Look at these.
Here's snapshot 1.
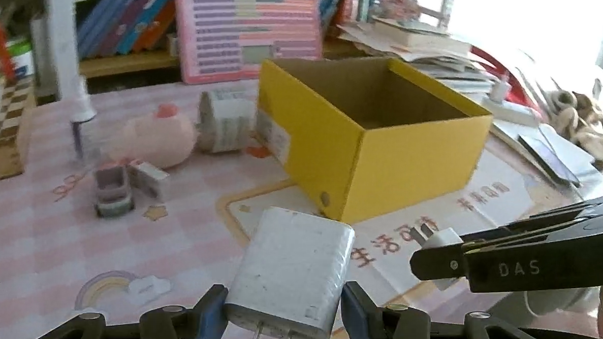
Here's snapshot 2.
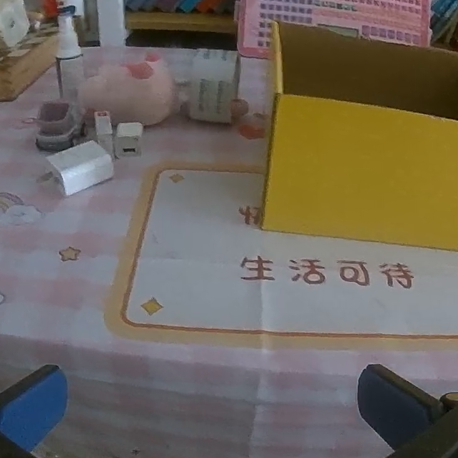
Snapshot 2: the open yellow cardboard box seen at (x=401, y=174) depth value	32.2 cm
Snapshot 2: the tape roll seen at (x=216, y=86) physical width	4.8 cm
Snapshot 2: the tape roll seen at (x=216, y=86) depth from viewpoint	45.5 cm
